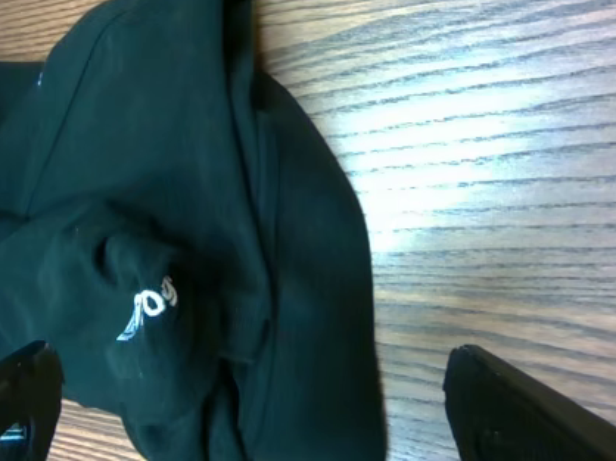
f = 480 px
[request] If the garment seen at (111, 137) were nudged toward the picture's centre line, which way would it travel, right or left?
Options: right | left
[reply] right
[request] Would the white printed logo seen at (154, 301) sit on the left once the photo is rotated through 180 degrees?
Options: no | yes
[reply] no
